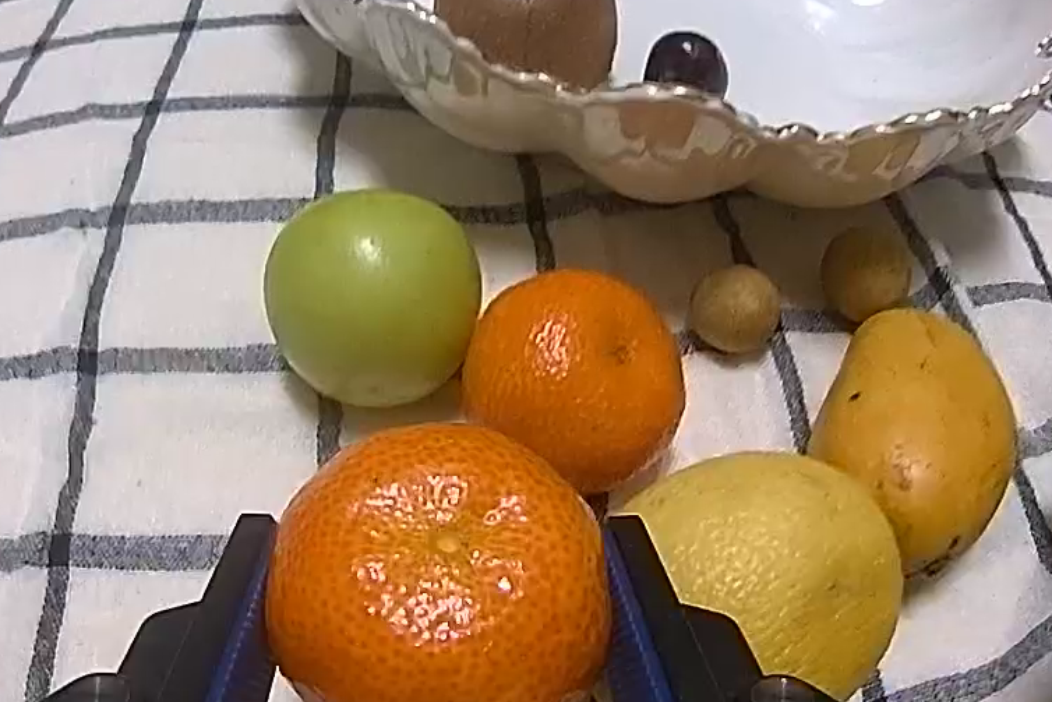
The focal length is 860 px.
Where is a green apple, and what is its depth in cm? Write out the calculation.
Pixel: (373, 297)
Edge pixels: (263, 299), (483, 299)
Size in the image = 483 - 263 = 220 px
Actual size: about 4.7 cm
Depth = focal length * actual size / size in the image = 860 * 4.7 / 220 = 18.4 cm
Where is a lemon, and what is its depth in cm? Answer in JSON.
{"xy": [777, 572], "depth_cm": 12.0}
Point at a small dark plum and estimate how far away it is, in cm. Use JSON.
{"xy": [689, 63], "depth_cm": 24.4}
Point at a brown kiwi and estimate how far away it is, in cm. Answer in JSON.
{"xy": [526, 7], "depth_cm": 22.5}
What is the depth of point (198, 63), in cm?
29.2
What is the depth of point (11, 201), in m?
0.25
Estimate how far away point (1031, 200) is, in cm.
25.3
